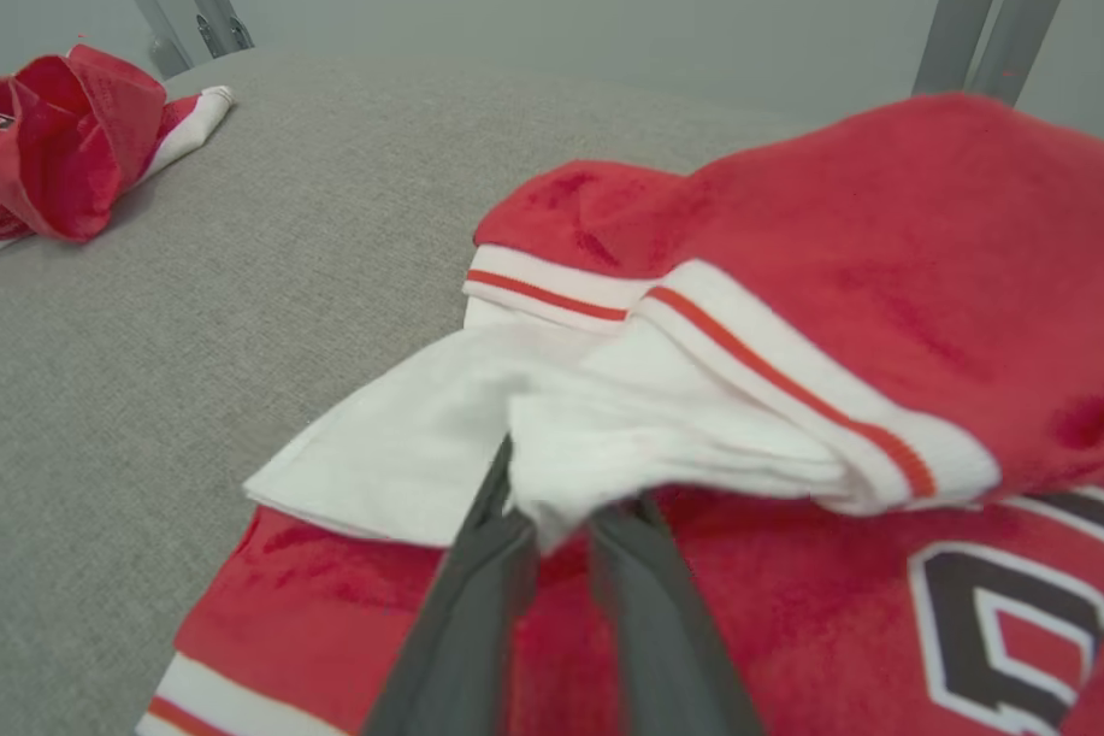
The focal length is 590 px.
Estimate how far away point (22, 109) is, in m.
0.24
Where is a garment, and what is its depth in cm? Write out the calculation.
Position in the image: (66, 130)
Opposite edges: (34, 61), (87, 240)
Span in pixels = √((87 - 34)² + (240 - 61)²) = 187 px
Real span ≈ 8.6 cm
Distance from the camera = focal length · real span / span in pixels = 590 · 8.6 / 187 = 27.1 cm
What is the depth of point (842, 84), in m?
0.51
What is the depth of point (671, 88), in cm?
60.8
